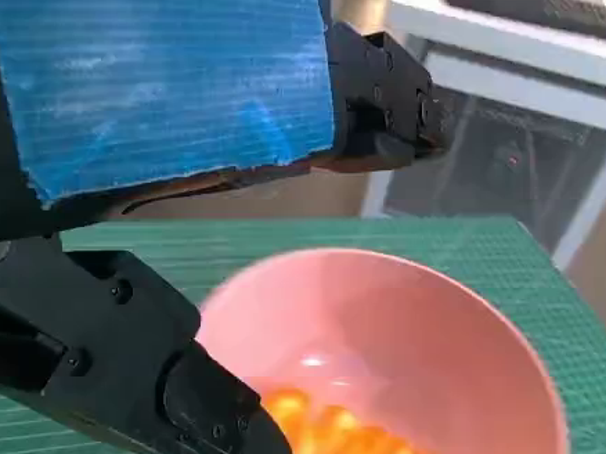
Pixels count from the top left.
> Pixel (603, 175) or pixel (354, 361), farther from camera?
pixel (603, 175)
> Is pixel (313, 262) at a shallower depth than pixel (579, 324)? (yes/no)
yes
> Could you estimate how far pixel (442, 69) is from the camera?
1.031m
> For the log: distance between pixel (555, 51) and pixel (581, 20)?
0.114m
> depth from camera for pixel (581, 20)
0.988m
> What's the camera depth reading for pixel (555, 51)?
0.942m
> Could you work out the distance between pixel (442, 69) and pixel (313, 262)?
0.806m
